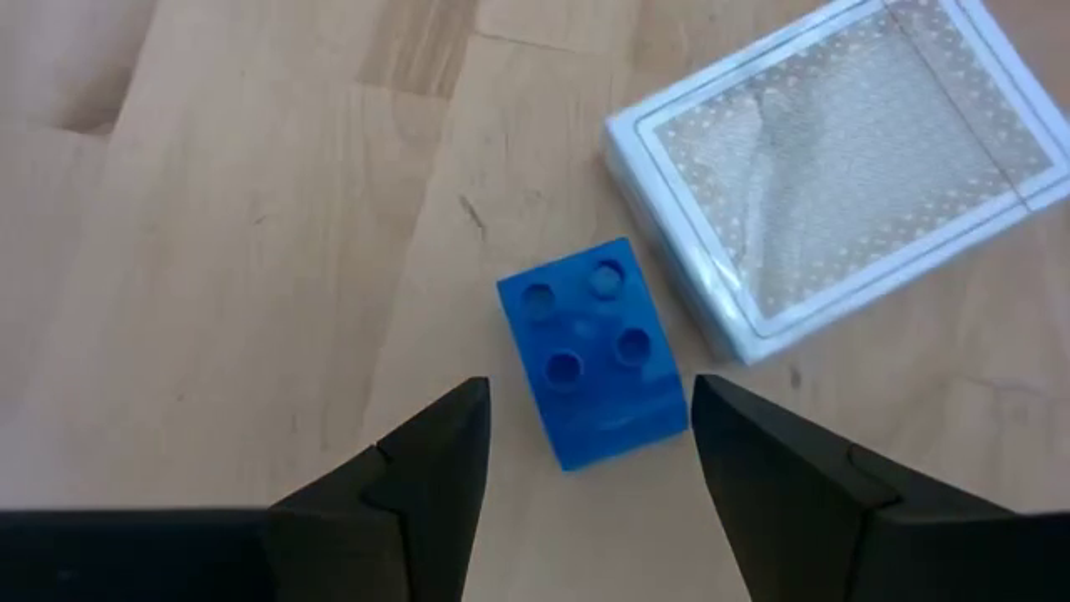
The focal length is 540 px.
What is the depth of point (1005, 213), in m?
0.119
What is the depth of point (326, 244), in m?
0.146
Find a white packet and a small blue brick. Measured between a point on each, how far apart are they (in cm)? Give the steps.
White packet: pixel (836, 168), depth ≈ 12.3 cm
Small blue brick: pixel (596, 350), depth ≈ 11.8 cm
Gap in the image plane ≈ 7.0 cm
Depth gap = 12.3 - 11.8 = 0.5 cm
Straight-line distance = √(gap in the image plane² + depth gap²) = √(7.0² + 0.5²) = 7.0 cm
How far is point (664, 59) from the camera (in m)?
0.148
